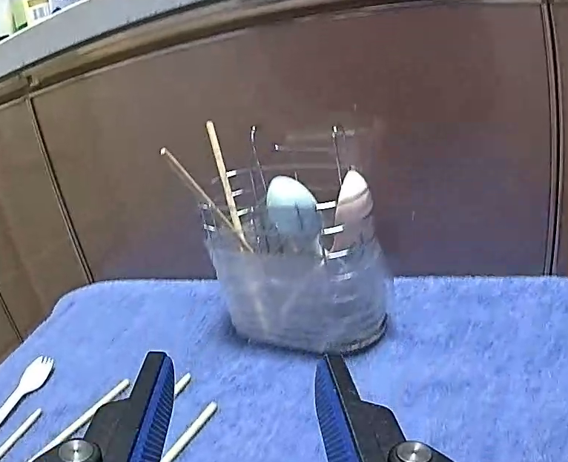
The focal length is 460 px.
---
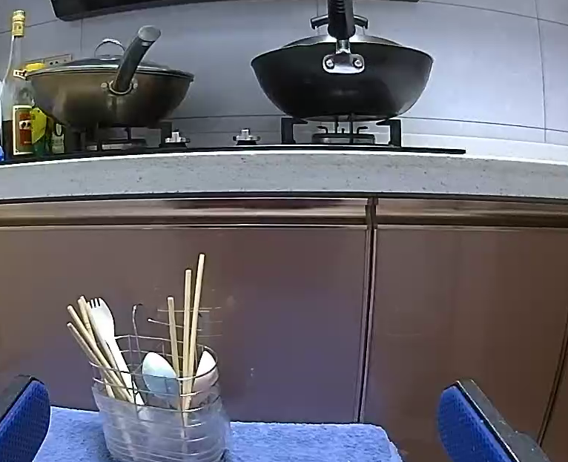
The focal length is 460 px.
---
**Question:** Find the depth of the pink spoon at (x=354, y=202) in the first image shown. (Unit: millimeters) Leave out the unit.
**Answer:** 310

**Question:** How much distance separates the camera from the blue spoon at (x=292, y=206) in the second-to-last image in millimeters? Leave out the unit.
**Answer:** 310

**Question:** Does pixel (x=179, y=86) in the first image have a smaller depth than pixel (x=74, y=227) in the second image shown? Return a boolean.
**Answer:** true

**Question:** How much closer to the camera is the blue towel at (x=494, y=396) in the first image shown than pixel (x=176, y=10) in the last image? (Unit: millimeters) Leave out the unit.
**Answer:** 719

